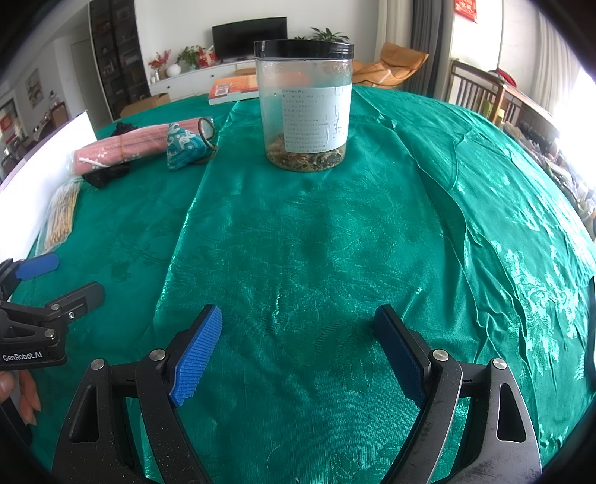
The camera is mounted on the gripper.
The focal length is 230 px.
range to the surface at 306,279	13.4 centimetres
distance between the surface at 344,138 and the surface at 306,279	13.9 centimetres
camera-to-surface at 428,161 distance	21.3 centimetres
